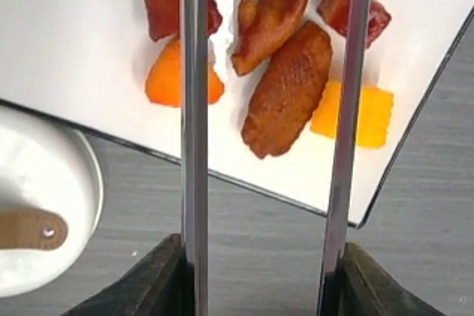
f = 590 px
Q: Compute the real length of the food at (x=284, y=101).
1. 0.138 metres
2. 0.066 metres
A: 2
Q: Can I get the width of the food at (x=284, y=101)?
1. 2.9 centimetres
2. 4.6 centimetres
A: 1
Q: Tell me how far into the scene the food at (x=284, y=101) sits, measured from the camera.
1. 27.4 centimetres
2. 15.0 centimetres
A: 1
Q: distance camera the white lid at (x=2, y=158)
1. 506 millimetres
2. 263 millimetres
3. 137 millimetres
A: 2
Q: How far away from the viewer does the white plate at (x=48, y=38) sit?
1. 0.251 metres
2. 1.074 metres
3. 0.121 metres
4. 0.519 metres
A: 1
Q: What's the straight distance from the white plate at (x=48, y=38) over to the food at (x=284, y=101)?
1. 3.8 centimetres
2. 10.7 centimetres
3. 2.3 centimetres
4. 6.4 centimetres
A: 2
